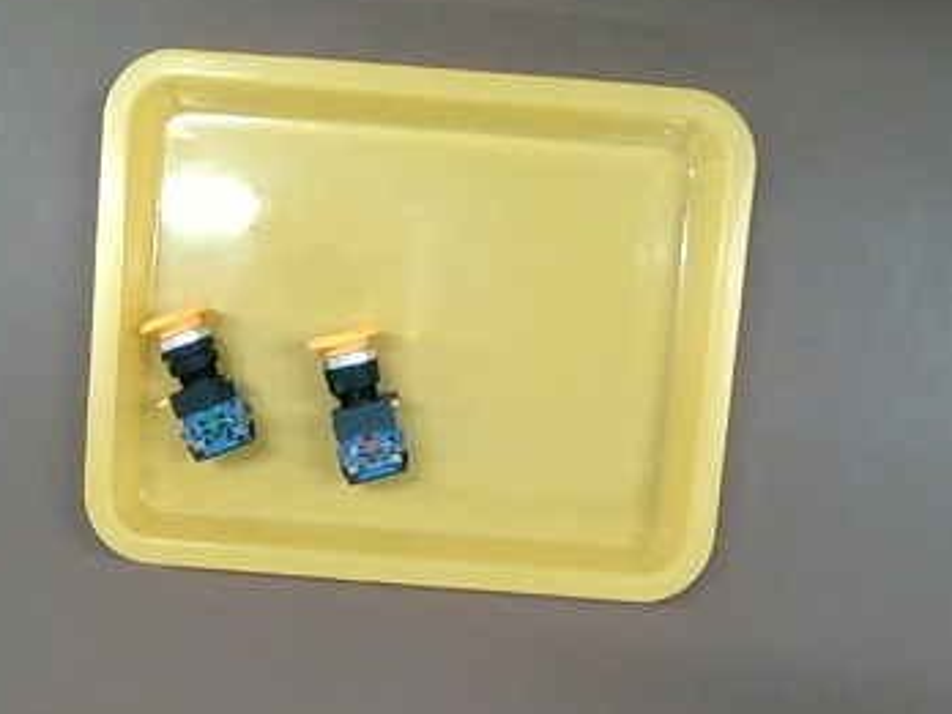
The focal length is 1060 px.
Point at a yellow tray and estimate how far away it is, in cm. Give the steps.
Position in the image: (537, 236)
Endpoints: (96, 301), (731, 350)
Size in the image = sqrt((731 - 96)**2 + (350 - 301)**2) = 637 px
True size ~ 33.3 cm
Depth = focal length * true size / size in the image = 1060 * 33.3 / 637 = 55.4 cm
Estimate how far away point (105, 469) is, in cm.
55.9
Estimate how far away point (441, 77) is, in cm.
54.3
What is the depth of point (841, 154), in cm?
56.2
